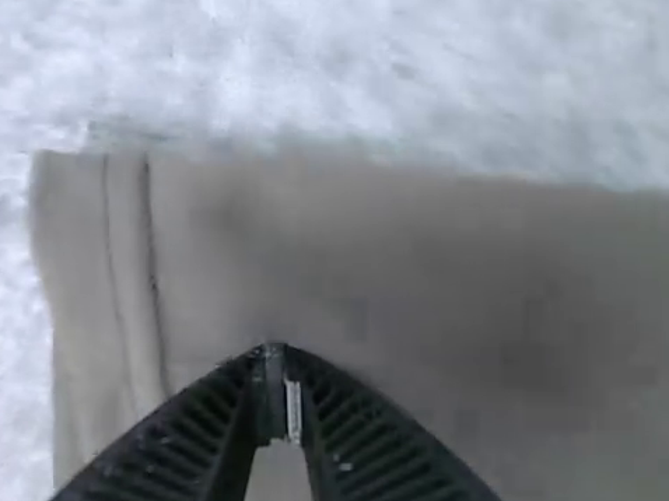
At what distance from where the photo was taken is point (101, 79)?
0.114m

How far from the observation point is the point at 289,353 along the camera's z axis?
11.8 centimetres

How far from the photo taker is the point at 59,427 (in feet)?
0.435

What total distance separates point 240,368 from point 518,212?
0.188 feet

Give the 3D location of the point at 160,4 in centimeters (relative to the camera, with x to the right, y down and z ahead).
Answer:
(-3.1, -4.3, 11.1)

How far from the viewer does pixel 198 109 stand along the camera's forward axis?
0.116 metres

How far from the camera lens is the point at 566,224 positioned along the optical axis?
11.7cm

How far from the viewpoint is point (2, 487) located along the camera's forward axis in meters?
0.137

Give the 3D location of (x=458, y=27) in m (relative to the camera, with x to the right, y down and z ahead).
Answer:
(0.022, -0.040, 0.114)

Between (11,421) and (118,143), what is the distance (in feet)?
0.211

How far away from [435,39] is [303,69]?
2.4cm

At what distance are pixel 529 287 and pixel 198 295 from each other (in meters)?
0.061

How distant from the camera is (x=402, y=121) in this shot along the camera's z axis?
4.65 inches

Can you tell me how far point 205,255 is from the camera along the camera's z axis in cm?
11.6

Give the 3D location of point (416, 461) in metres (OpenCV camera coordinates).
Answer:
(0.012, 0.030, 0.092)

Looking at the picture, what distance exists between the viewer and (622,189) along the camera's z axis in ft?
0.402

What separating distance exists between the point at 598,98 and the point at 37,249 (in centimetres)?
10.8

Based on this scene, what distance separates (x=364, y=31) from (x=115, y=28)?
0.044m
